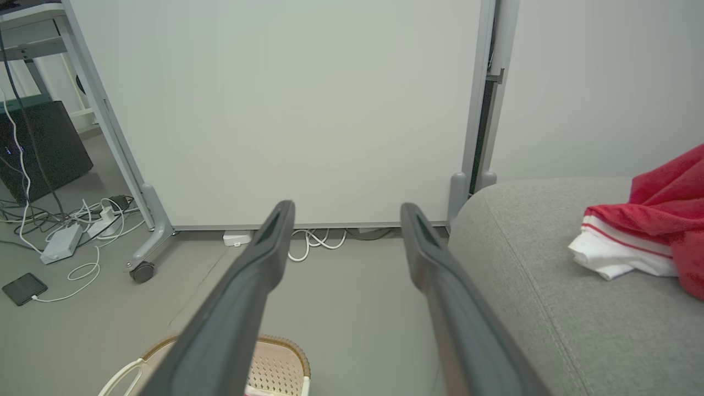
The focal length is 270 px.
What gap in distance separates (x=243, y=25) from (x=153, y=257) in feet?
2.605

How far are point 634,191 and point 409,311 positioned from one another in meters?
0.507

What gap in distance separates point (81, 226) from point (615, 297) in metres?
1.645

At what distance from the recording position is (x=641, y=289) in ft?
0.759

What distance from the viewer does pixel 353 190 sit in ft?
2.638

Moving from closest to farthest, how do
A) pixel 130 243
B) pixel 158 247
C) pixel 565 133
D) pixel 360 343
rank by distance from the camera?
pixel 360 343, pixel 565 133, pixel 158 247, pixel 130 243

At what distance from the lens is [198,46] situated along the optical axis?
2.102 feet

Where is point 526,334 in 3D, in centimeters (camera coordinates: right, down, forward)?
(17.4, 13.6, 25.8)

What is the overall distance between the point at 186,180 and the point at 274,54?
0.480 metres

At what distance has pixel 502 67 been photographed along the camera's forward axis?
0.612m

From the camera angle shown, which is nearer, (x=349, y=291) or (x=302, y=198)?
(x=349, y=291)

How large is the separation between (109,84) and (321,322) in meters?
0.846

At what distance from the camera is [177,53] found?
651 mm

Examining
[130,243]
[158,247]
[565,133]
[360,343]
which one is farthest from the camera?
[130,243]

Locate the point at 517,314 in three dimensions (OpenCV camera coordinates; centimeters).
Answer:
(17.7, 12.4, 27.7)

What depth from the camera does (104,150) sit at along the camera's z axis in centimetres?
223.3

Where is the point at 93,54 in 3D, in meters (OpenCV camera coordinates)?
(-0.668, -0.372, 0.665)

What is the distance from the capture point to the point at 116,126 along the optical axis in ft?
2.507

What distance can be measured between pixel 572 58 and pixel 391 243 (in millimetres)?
669

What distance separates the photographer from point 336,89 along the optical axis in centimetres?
66.6

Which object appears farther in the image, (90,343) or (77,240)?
(77,240)

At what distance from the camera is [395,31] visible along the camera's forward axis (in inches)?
23.40

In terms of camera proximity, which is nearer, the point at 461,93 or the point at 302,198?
the point at 461,93
